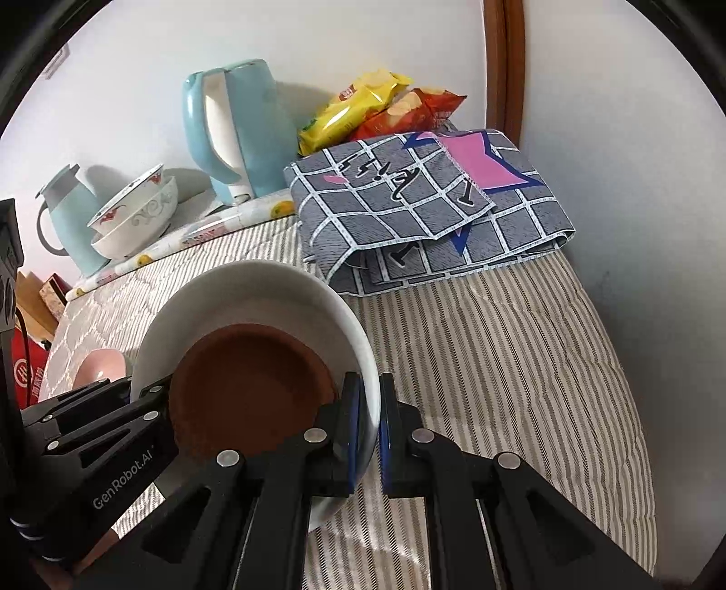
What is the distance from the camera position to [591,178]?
0.861 ft

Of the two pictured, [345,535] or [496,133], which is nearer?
[345,535]

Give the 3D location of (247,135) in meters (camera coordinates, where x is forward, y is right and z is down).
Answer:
(0.273, -0.149, -0.215)

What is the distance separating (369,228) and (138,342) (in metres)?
0.301

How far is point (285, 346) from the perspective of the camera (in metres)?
0.119

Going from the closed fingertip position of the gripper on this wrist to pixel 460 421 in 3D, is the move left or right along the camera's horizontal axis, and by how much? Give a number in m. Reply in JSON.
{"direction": "right", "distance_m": 0.062}

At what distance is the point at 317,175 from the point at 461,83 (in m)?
0.359

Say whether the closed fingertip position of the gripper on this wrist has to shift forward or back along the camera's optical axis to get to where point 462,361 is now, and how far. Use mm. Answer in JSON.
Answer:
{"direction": "forward", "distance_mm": 68}

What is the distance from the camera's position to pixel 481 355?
0.651 ft

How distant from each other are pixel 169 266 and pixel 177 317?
278mm

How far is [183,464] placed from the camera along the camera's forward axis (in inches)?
3.62

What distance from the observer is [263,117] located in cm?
27.4

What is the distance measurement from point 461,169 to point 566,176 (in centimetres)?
23.2

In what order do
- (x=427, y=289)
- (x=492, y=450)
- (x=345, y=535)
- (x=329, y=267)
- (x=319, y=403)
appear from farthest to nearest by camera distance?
(x=427, y=289) > (x=329, y=267) > (x=492, y=450) > (x=345, y=535) > (x=319, y=403)

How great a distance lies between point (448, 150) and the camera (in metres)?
0.253

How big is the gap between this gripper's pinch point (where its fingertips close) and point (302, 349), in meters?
0.037

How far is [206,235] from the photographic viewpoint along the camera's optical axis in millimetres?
318

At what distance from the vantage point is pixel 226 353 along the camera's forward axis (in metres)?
0.115

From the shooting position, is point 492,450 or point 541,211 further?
point 541,211

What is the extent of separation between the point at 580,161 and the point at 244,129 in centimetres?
45.6

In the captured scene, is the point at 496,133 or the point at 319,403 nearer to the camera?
the point at 319,403

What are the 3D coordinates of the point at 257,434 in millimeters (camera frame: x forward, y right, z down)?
(109, -49, 55)

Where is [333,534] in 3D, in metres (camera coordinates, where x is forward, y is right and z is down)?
(0.139, -0.023, 0.148)

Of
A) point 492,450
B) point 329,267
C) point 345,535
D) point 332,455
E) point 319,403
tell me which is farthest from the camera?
point 329,267

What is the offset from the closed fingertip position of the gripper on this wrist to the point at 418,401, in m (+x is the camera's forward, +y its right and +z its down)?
(0.058, 0.034, 0.028)

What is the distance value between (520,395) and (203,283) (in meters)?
0.214

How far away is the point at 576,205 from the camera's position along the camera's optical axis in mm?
315
